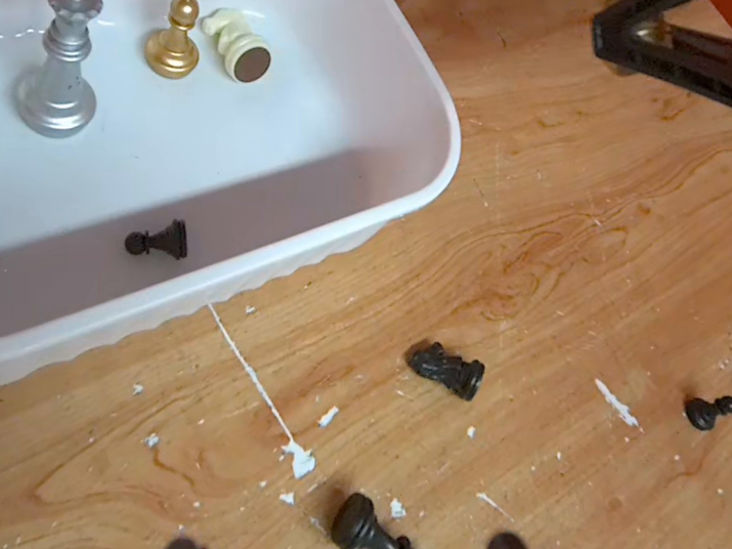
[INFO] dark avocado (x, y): Dark avocado not visible.
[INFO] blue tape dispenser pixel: Not in this picture.
[INFO] depth reading for the point at <241, 440>: 271 millimetres.
[INFO] pixel of the black pawn: <158, 243>
